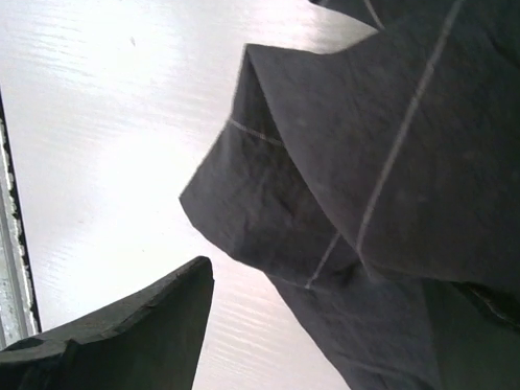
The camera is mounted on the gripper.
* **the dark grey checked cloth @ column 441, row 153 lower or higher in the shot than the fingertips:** Higher.
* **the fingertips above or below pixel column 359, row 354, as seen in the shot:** Above.
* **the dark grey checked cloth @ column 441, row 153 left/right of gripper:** Right.
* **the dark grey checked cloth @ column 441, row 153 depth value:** 109 millimeters.
